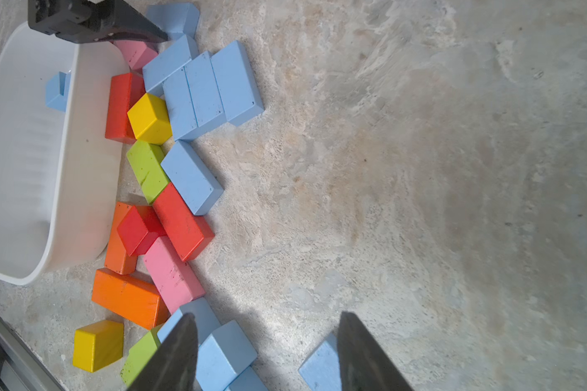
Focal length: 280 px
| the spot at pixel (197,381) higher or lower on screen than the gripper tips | lower |
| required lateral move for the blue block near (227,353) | left |
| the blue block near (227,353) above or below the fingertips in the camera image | below |
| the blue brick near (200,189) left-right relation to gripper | left |
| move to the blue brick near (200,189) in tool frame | left 5.8 cm; down 3.4 cm; forward 13.9 cm |
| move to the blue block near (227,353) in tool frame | left 2.8 cm; down 10.6 cm; forward 5.6 cm |
